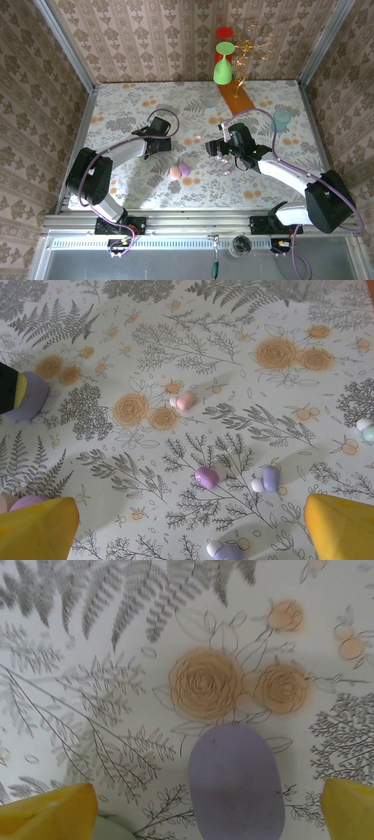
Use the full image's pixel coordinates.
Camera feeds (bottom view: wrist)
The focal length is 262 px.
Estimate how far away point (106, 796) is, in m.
0.14
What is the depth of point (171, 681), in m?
0.14
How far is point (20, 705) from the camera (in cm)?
15.0
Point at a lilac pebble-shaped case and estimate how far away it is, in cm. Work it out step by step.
Pixel: (237, 788)
Edges: (191, 800), (280, 785)
Apparent span = √((280 - 191)² + (800 - 785)²) = 90 px
Physical span ≈ 4.7 cm
Depth = focal length · physical span / apparent span = 262 · 4.7 / 90 = 13.7 cm
